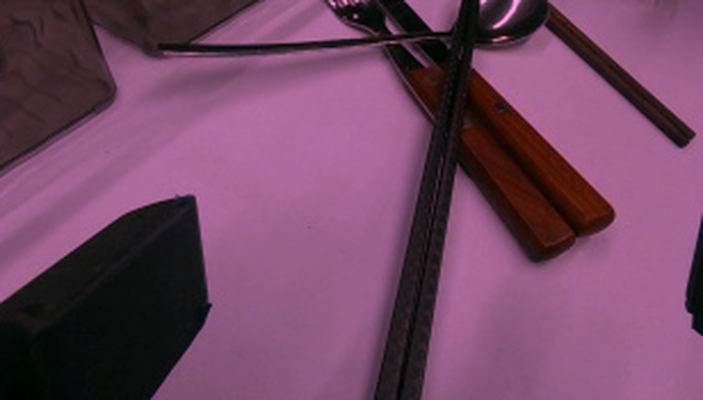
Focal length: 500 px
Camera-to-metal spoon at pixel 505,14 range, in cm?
23.3 centimetres
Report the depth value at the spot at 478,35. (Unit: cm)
23.0 centimetres
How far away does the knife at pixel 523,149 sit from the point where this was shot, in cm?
17.7 centimetres
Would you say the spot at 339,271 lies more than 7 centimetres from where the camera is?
yes
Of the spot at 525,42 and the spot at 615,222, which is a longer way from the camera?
the spot at 525,42
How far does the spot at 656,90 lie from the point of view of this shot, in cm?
22.4 centimetres
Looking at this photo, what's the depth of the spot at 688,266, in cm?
16.4 centimetres
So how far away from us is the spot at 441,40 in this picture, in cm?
23.1 centimetres
